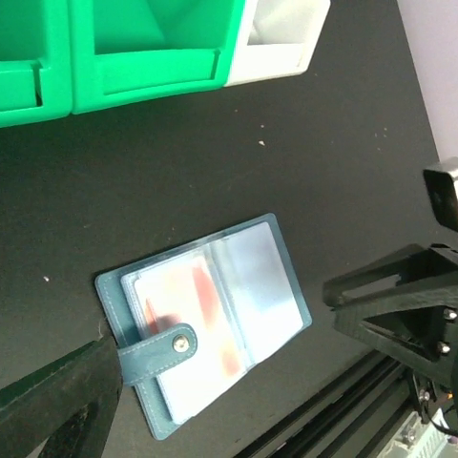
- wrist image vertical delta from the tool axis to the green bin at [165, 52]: up by 7.2 centimeters
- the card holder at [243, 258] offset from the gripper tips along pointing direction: 17.6 centimeters
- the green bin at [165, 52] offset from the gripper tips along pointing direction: 17.1 centimeters
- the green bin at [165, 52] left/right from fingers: left by 7.3 centimeters
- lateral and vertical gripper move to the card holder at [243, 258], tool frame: left by 3.4 centimeters and down by 7.0 centimeters
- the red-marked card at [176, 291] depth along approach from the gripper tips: 12.2 centimeters
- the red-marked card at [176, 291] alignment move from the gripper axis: left by 7.0 centimeters and down by 6.3 centimeters
